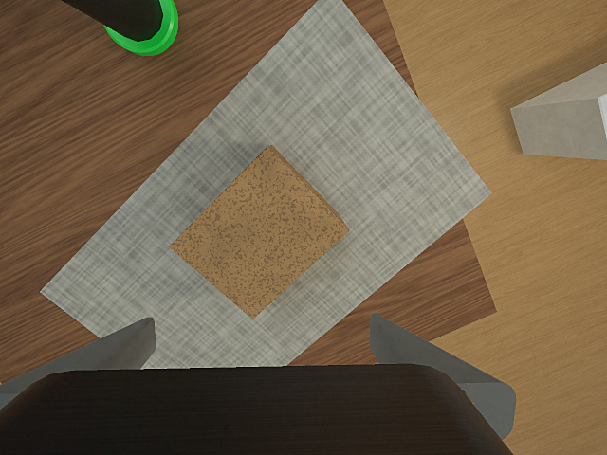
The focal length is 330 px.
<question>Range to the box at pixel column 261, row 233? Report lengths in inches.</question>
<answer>16.4 in</answer>
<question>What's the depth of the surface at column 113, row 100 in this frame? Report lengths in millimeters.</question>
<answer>454 mm</answer>
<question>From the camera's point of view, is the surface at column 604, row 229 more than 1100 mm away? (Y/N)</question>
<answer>Y</answer>
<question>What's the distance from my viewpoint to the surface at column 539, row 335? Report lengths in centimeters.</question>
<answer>168.8 cm</answer>
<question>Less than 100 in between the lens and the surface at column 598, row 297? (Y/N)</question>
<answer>Y</answer>
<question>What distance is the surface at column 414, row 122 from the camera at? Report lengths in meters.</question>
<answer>0.477 m</answer>
